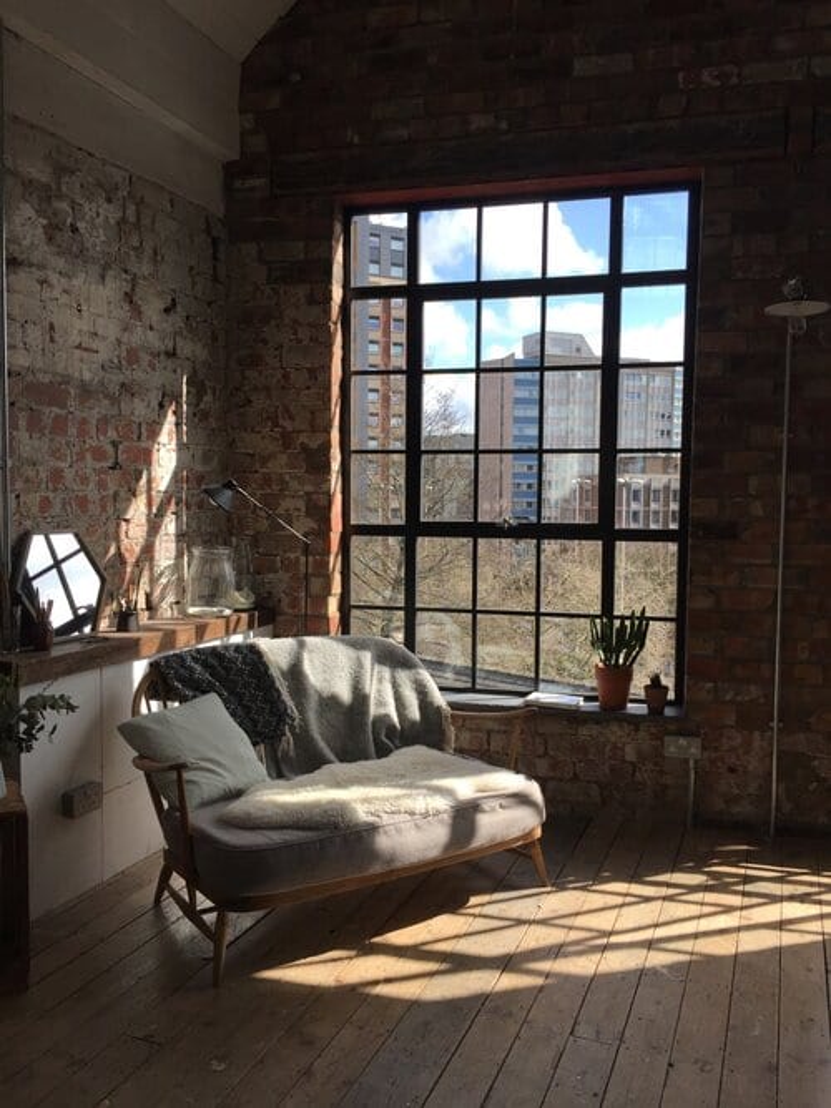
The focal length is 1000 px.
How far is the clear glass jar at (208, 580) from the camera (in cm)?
488.7
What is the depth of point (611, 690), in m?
4.77
